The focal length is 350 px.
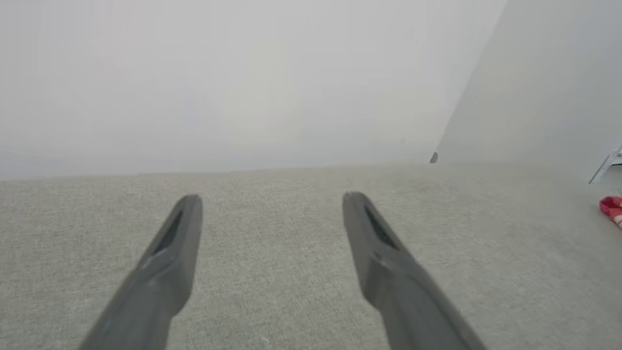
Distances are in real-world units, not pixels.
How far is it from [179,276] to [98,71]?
0.388 metres

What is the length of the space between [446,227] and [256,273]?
0.186 meters

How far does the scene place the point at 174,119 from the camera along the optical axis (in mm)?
447

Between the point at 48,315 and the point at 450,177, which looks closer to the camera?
the point at 48,315

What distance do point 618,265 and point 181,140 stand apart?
1.609ft

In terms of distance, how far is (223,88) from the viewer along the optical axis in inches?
17.97

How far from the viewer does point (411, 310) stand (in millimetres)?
70

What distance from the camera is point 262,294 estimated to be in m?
0.218

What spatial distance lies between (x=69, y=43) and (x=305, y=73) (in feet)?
0.987

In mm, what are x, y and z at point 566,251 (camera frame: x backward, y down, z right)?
(-347, 69, 232)

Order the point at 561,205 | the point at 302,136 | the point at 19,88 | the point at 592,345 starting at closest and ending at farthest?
1. the point at 592,345
2. the point at 19,88
3. the point at 561,205
4. the point at 302,136

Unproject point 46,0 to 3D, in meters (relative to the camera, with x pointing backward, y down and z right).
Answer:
(-0.309, -0.173, -0.262)

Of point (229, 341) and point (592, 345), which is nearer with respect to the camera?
point (229, 341)

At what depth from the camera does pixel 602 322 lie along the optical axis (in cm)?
27.2

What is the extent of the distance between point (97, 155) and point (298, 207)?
0.286 metres

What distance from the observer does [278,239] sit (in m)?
0.267

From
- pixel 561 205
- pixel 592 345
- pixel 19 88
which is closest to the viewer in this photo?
pixel 592 345

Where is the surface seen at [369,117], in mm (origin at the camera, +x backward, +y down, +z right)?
(-621, -100, 100)

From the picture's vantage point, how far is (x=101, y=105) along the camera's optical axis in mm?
392

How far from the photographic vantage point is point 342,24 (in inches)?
19.34

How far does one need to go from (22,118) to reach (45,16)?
12.0cm

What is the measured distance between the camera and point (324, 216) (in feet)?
1.003

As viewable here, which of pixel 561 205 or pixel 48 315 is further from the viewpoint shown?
pixel 561 205
